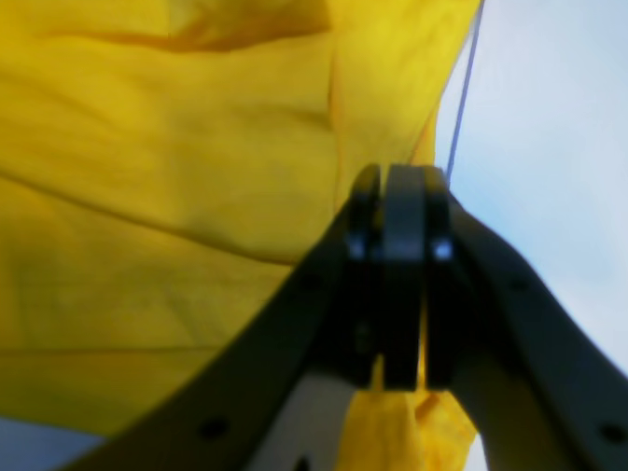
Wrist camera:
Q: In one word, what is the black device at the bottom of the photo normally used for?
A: Gripping
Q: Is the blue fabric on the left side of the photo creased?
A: It is creased, but yellow.
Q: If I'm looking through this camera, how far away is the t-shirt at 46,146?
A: 18.9 cm.
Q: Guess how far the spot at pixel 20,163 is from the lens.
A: Roughly 19.0 cm.
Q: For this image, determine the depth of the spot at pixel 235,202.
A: It's roughly 17.9 cm from the lens.
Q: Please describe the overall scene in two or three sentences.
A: A creased, folded piece of yellow fabric covers much of the view and lies on a pale surface. A dark, blurry gripper extends from the bottom of the photo over the fabric. A thin dark line runs across the pale surface at the upper right.
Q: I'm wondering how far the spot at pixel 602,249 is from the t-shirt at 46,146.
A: Somewhere around 19.1 cm.
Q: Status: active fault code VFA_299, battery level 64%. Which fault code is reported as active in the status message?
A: VFA_299
